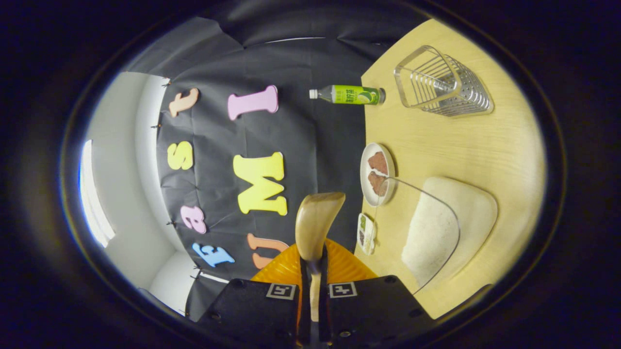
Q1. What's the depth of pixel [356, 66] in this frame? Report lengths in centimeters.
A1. 58.0

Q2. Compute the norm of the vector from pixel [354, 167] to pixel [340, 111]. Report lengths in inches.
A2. 12.9

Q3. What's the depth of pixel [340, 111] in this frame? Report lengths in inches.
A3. 27.5

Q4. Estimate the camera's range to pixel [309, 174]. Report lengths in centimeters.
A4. 76.9

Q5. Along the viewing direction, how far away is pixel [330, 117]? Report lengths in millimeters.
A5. 706

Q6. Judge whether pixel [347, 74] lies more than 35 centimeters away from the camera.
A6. yes

